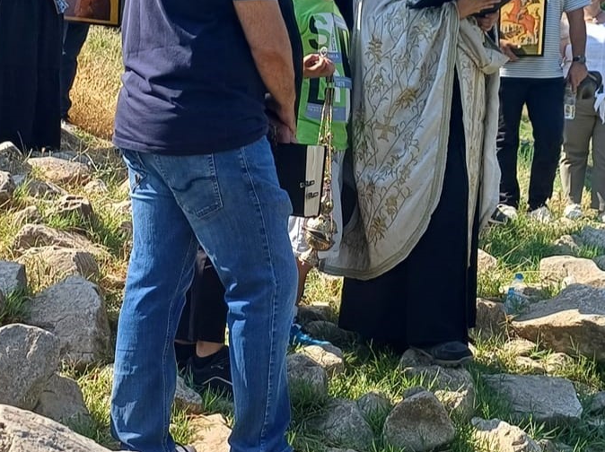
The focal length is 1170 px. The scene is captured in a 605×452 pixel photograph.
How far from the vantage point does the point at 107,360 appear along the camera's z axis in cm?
393

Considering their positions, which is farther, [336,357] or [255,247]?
[336,357]

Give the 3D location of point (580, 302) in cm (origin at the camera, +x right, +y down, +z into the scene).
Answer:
(115, 32, 478)

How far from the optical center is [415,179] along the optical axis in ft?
14.1

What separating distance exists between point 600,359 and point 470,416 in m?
1.03

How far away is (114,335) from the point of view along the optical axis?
4.15 meters

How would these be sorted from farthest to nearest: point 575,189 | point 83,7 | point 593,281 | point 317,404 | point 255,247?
point 575,189, point 83,7, point 593,281, point 317,404, point 255,247

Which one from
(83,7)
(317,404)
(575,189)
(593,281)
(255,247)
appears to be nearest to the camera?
(255,247)

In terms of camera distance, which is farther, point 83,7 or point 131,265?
point 83,7

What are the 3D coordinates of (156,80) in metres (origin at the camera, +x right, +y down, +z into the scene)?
(-0.36, -0.36, 2.91)

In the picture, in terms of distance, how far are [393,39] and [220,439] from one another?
1.71 m

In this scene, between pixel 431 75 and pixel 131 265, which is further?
pixel 431 75

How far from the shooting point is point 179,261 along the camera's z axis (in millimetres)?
3098

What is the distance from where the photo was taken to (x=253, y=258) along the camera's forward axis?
2.91 m

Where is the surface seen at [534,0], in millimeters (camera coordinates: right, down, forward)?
(1376, -1340, 6822)

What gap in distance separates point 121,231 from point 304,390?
1.63 meters

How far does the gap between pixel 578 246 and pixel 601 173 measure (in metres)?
2.44

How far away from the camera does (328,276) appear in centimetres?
513

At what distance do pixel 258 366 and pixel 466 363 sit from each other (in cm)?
167

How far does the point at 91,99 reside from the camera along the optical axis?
29.0 feet

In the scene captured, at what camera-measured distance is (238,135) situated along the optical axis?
2867 mm

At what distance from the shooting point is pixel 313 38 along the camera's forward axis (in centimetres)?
421

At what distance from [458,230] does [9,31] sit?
2716mm
